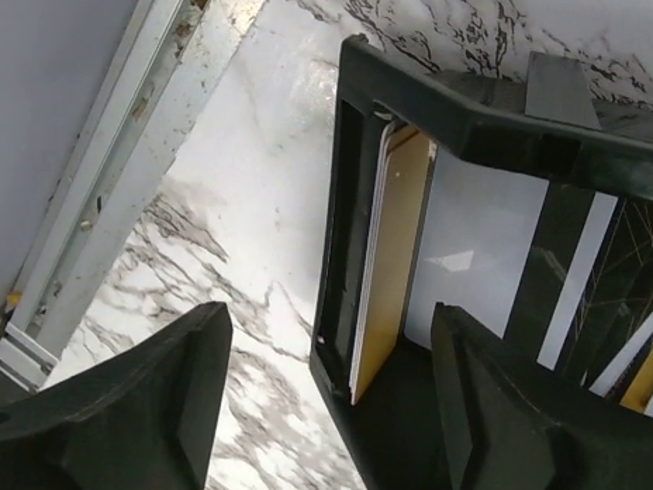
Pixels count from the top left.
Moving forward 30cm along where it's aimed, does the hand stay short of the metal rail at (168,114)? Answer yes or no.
No.
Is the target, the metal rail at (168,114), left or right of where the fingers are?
The answer is left.
